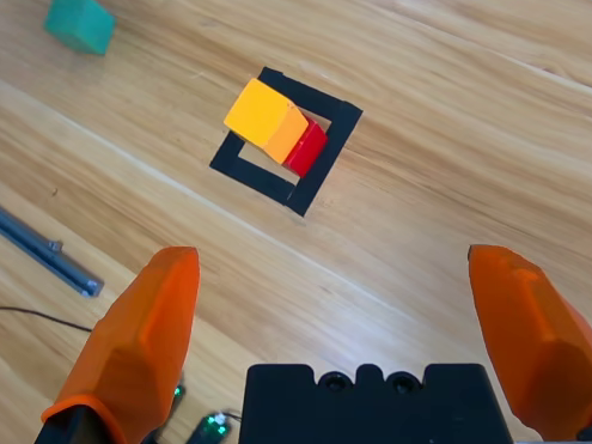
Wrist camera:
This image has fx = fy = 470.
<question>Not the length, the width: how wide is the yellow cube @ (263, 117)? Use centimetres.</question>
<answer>5.1 centimetres</answer>
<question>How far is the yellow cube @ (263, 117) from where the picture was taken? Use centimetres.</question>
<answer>32.4 centimetres</answer>
